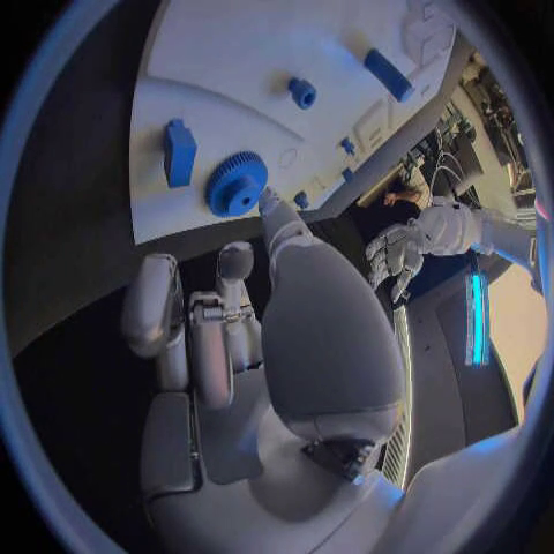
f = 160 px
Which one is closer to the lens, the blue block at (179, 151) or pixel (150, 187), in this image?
The blue block at (179, 151).
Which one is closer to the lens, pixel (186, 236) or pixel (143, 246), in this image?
Pixel (143, 246).
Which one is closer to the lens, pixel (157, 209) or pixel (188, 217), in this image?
Pixel (157, 209).
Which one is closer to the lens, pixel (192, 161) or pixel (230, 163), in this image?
Pixel (192, 161).
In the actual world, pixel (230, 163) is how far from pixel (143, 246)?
4.3 inches.
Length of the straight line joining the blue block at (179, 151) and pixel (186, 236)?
5.0 inches.
